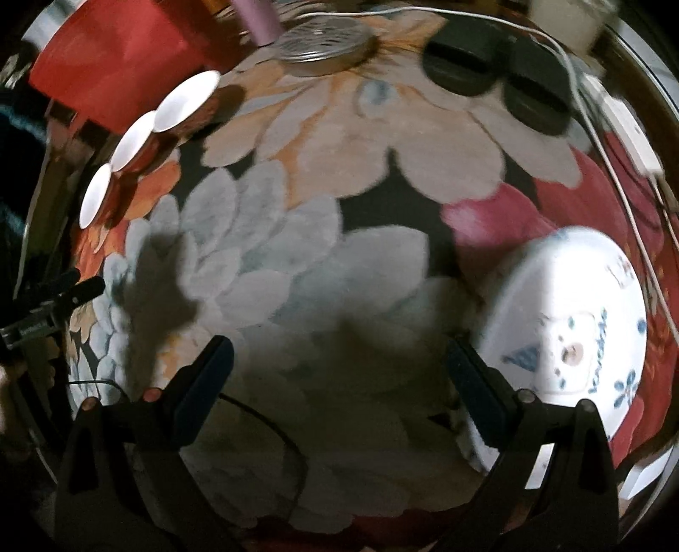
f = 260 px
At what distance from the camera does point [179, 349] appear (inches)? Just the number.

9.0

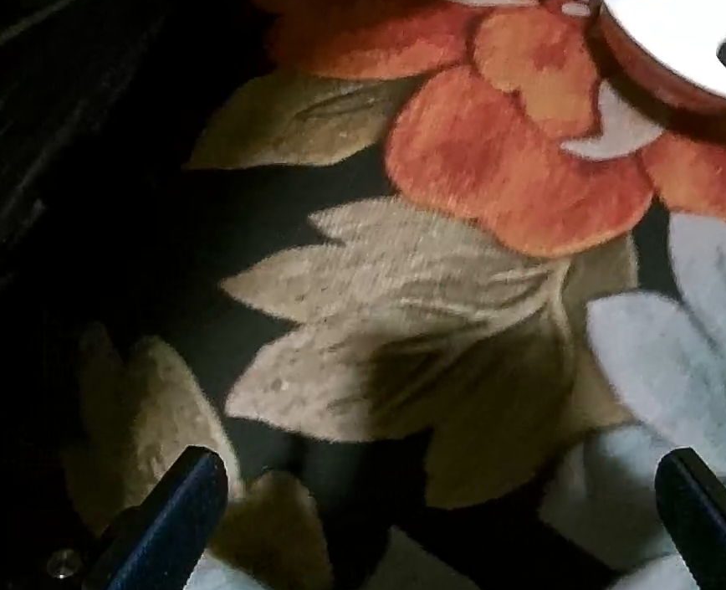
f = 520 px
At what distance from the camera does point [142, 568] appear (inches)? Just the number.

3.0

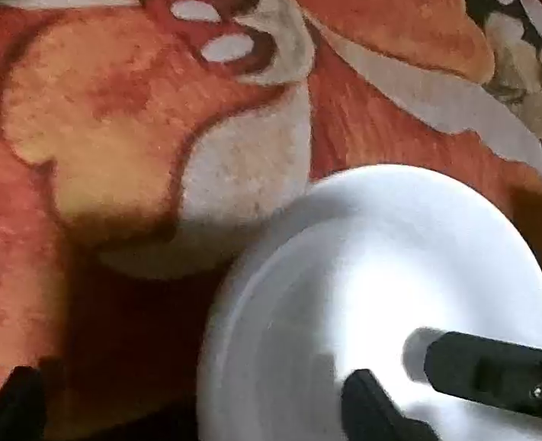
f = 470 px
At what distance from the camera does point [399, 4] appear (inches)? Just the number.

8.6

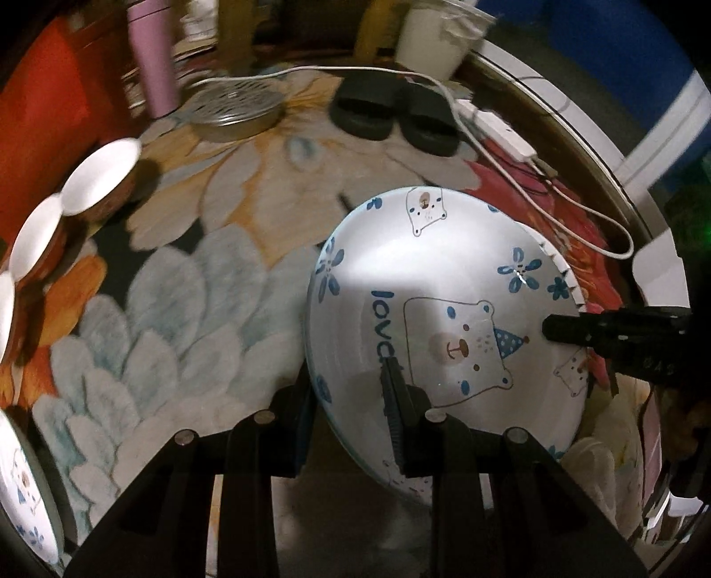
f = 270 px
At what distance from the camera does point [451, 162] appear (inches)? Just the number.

13.6

